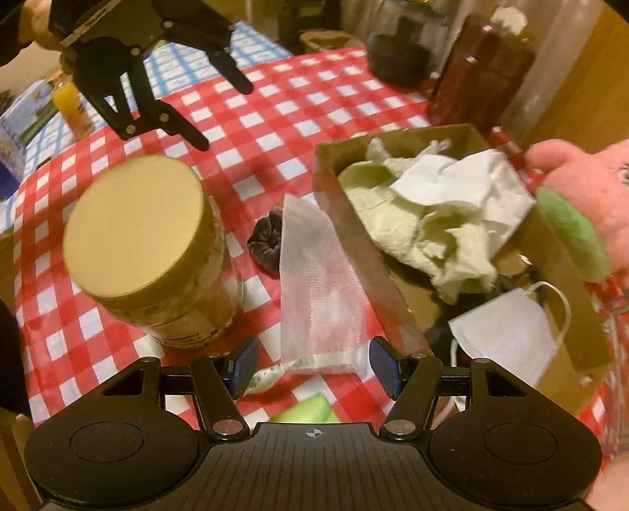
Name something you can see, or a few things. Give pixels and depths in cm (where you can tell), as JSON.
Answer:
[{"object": "clear mesh pouch", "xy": [320, 291]}, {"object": "blue face mask", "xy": [506, 335], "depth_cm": 19.2}, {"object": "scrunchie", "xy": [267, 243], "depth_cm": 26.5}, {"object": "gold-lidded jar", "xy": [153, 251], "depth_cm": 12.6}, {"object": "cardboard box", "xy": [365, 251], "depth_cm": 22.8}]

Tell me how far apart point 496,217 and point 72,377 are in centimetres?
44.1

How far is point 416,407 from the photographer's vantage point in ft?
0.208

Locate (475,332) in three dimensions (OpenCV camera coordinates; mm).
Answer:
(115, 43, 185)

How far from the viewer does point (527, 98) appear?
32.70 inches

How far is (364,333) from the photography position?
0.249m

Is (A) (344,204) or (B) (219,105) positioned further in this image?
(B) (219,105)

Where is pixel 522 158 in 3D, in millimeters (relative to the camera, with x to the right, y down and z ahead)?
(357, -196, 385)

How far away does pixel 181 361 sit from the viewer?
8.97 inches

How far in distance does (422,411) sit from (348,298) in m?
0.196

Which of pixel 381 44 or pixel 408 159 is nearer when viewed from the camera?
pixel 408 159

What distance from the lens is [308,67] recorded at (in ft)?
1.379

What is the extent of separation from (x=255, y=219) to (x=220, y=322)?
118 millimetres

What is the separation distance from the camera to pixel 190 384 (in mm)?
82

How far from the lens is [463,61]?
278 millimetres

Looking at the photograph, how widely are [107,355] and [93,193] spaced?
0.164 metres

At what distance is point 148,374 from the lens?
0.241ft

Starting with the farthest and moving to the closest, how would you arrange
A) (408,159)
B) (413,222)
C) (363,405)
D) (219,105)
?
(219,105)
(408,159)
(413,222)
(363,405)
